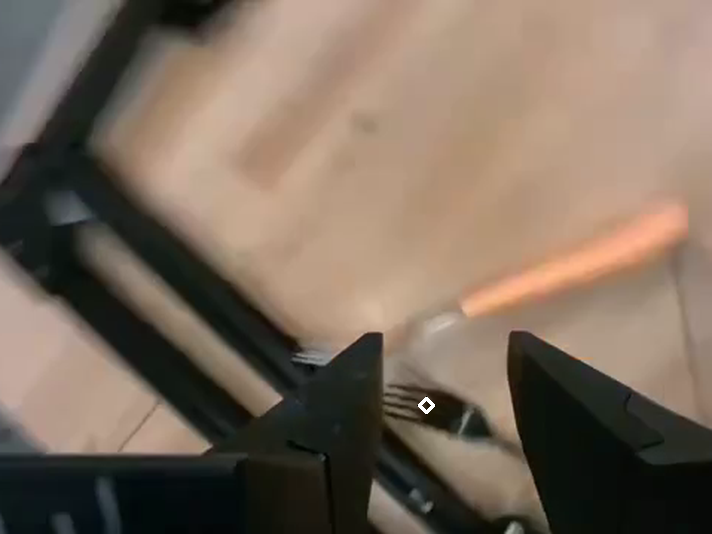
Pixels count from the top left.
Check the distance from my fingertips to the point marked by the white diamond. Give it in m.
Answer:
0.163 meters
